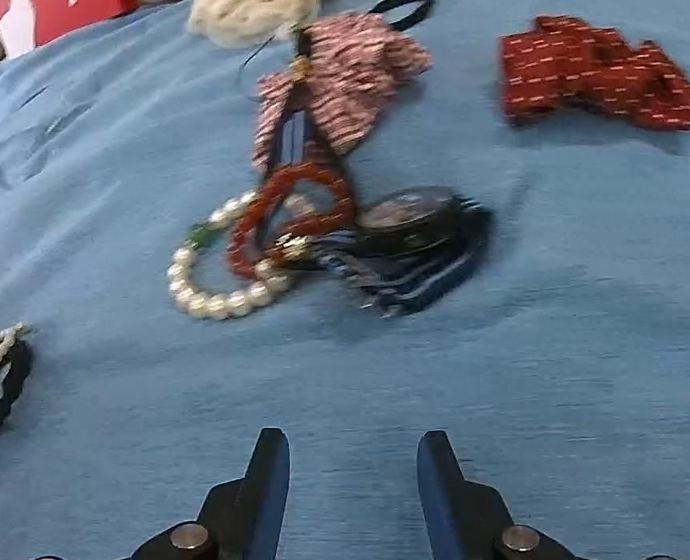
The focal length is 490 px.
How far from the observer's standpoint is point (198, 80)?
0.31m

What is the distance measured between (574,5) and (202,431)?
32.7cm

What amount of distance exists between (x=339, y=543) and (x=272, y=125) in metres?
0.18

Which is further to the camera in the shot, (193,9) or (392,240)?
(193,9)

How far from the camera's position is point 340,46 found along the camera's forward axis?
207 mm

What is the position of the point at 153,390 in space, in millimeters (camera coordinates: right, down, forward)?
(-74, 42, 177)

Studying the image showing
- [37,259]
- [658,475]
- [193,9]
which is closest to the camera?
[658,475]

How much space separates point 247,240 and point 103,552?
0.14 metres

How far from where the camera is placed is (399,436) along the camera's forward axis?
0.468 feet

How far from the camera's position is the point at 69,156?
0.31m

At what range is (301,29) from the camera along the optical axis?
21.9cm

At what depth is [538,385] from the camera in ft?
0.46

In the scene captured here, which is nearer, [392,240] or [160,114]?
[392,240]

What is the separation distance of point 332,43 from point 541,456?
7.63 inches

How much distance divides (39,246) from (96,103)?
16.3 cm

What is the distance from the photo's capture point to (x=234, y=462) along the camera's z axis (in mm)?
151

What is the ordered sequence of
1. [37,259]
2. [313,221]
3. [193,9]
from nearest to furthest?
[313,221] < [37,259] < [193,9]

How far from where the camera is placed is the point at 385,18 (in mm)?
292

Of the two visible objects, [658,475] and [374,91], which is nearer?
[658,475]

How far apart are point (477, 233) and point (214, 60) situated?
0.26 meters

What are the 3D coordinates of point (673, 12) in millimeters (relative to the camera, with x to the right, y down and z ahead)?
(216, -184, 236)

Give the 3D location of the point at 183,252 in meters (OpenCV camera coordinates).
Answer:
(-0.073, -0.013, 0.213)

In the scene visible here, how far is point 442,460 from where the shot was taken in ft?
0.34
